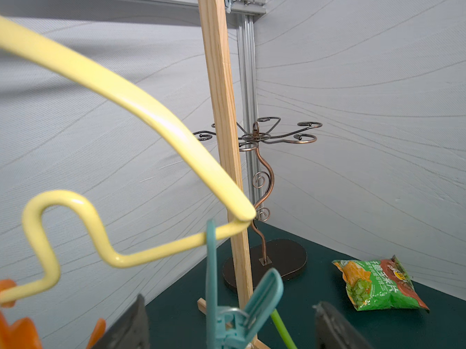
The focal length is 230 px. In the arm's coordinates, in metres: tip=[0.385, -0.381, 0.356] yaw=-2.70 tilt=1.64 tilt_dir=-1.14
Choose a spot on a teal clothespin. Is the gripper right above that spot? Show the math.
Teal clothespin: at (217, 335)
Spot straight below the gripper: (236, 340)
Error right in the image ≈ -0.008 m
Error up in the image ≈ 0.002 m
Image right, in the arm's axes = (cos(yaw), sin(yaw)) = (cos(-2.70), sin(-2.70)) = (-0.904, -0.427)
Image up, in the arm's axes = (-sin(yaw), cos(yaw)) = (0.427, -0.904)
Move = error right × image right + error up × image up = -0.008 × (-0.904, -0.427) + 0.002 × (0.427, -0.904) = (0.008, 0.002) m
New position = tip + move = (0.385, -0.381) + (0.008, 0.002) = (0.393, -0.379) m
Length of the move = √(0.008² + 0.002²) = 0.008 m
Lined up (within 0.02 m)? 0.008 < 0.02, so yes
